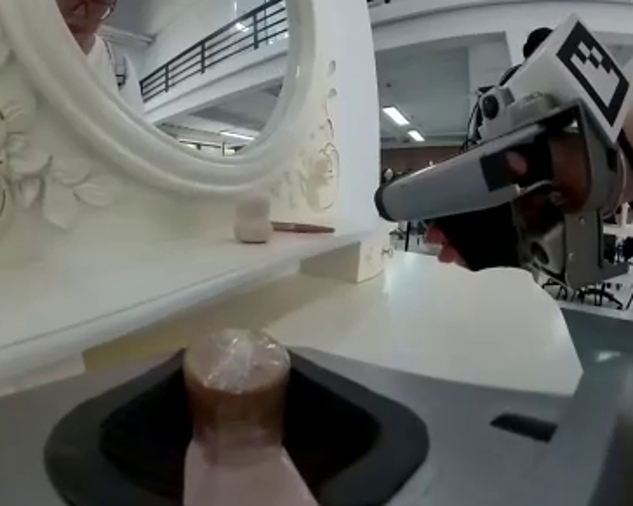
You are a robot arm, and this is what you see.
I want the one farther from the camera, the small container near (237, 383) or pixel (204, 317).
pixel (204, 317)

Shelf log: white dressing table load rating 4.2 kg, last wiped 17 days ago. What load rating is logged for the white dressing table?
The white dressing table's logged load rating is 4.2 kg.

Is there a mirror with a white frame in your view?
Yes, there is.

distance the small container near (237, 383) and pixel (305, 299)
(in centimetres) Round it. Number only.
30

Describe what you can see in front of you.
A white dressing table with an ornate mirror stands in a large indoor space, with a small pale object and a thin brown item on its shelf. To the right is a hand-held device carrying a black-and-white square marker. Part of a gripper with a pinkish finger and a clear-topped brown part is at the bottom of the view.

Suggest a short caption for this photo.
Gripper at a white vanity with an ornate mirror

